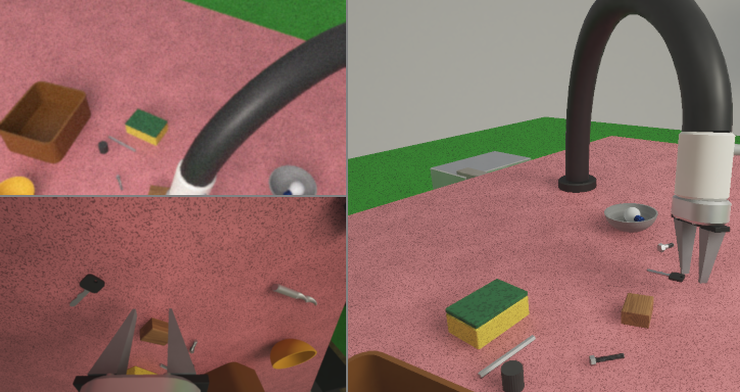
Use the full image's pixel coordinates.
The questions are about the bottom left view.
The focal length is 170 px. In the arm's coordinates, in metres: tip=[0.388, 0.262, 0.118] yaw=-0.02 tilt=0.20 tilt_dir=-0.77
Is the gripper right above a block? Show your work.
Block: pixel (155, 332)
Going straight down, the gripper lands at: (150, 288)
Gap right in the image ≈ -0.002 m
Gap up in the image ≈ -0.062 m
Image right, in the arm's axes = (cos(yaw), sin(yaw)) = (cos(-0.02), sin(-0.02)) = (1.000, -0.020)
Image up, in the arm's axes = (-sin(yaw), cos(yaw)) = (0.020, 1.000)
Move = gap right × image right + gap up × image up = -0.002 × (1.000, -0.020) + (-0.062) × (0.020, 1.000) = (-0.003, -0.062) m
New position = tip + move = (0.388, 0.262) + (-0.003, -0.062) = (0.385, 0.200) m
Distance to move = √((-0.003)² + (-0.062)²) = 0.062 m
Lined up (within 0.02 m)? 0.062 ≥ 0.02, so no
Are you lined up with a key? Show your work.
Key: pixel (88, 287)
Going straight down, the gripper lands at: (150, 288)
Gap right in the image ≈ -0.063 m
Gap up in the image ≈ 0.014 m
Image right, in the arm's axes = (cos(yaw), sin(yaw)) = (cos(-0.02), sin(-0.02)) = (1.000, -0.020)
Image up, in the arm's axes = (-sin(yaw), cos(yaw)) = (0.020, 1.000)
Move = gap right × image right + gap up × image up = -0.063 × (1.000, -0.020) + 0.014 × (0.020, 1.000) = (-0.063, 0.015) m
New position = tip + move = (0.388, 0.262) + (-0.063, 0.015) = (0.325, 0.277) m
Distance to move = √((-0.063)² + 0.015²) = 0.065 m
Lined up (within 0.02 m)? 0.065 ≥ 0.02, so no
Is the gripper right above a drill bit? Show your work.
Drill bit: pixel (292, 293)
Going straight down, the gripper lands at: (150, 288)
Gap right in the image ≈ 0.186 m
Gap up in the image ≈ -0.031 m
Image right, in the arm's axes = (cos(yaw), sin(yaw)) = (cos(-0.02), sin(-0.02)) = (1.000, -0.020)
Image up, in the arm's axes = (-sin(yaw), cos(yaw)) = (0.020, 1.000)
Move = gap right × image right + gap up × image up = 0.186 × (1.000, -0.020) + (-0.031) × (0.020, 1.000) = (0.185, -0.035) m
New position = tip + move = (0.388, 0.262) + (0.185, -0.035) = (0.573, 0.227) m
Distance to move = √(0.185² + (-0.035)²) = 0.188 m
Lined up (within 0.02 m)? 0.188 ≥ 0.02, so no
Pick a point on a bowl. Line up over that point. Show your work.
Bowl: pixel (290, 349)
Going straight down, the gripper lands at: (150, 288)
Gap right in the image ≈ 0.243 m
Gap up in the image ≈ -0.174 m
Image right, in the arm's axes = (cos(yaw), sin(yaw)) = (cos(-0.02), sin(-0.02)) = (1.000, -0.020)
Image up, in the arm's axes = (-sin(yaw), cos(yaw)) = (0.020, 1.000)
Move = gap right × image right + gap up × image up = 0.243 × (1.000, -0.020) + (-0.174) × (0.020, 1.000) = (0.240, -0.179) m
New position = tip + move = (0.388, 0.262) + (0.240, -0.179) = (0.628, 0.083) m
Distance to move = √(0.240² + (-0.179)²) = 0.299 m
Already lined up (within 0.02 m)? 0.299 ≥ 0.02, so no
